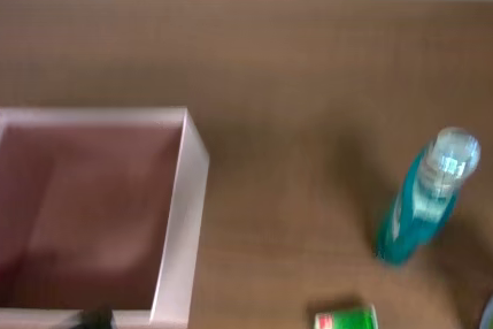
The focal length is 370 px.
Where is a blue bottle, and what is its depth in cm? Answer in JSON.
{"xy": [444, 165], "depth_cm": 23.7}
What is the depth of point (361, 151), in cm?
44.2
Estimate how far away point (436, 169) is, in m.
0.242
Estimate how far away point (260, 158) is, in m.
0.443
